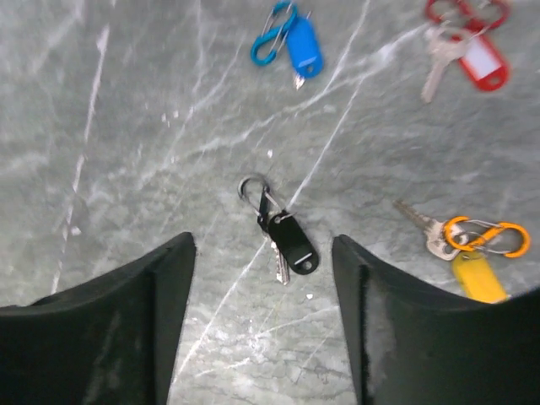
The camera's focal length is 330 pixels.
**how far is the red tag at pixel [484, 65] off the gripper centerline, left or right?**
right: 143 mm

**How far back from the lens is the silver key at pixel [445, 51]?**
227 mm

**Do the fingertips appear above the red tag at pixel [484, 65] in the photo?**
no

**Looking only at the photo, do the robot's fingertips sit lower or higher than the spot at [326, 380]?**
higher

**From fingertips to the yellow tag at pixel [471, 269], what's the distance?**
150 mm

